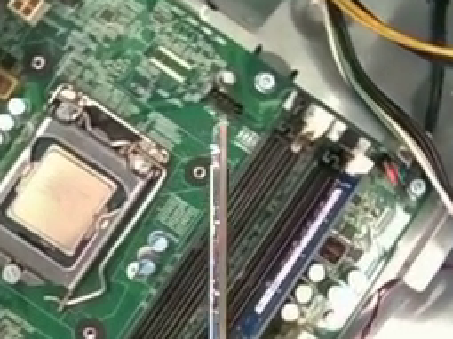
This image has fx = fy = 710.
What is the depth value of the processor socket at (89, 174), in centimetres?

26.5

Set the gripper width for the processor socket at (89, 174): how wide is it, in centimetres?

4.6

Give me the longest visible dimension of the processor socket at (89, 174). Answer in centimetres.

6.6

